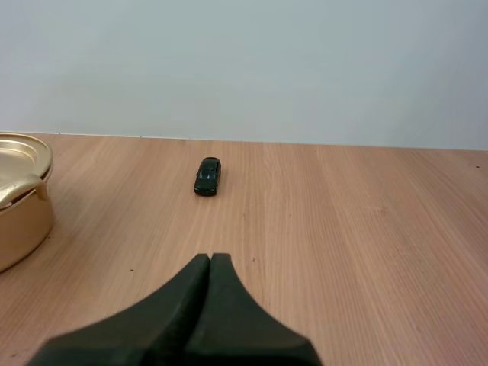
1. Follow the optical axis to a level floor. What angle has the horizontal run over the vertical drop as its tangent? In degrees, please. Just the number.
55
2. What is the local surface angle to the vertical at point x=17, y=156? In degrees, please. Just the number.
86
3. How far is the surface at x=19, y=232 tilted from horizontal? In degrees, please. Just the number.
70
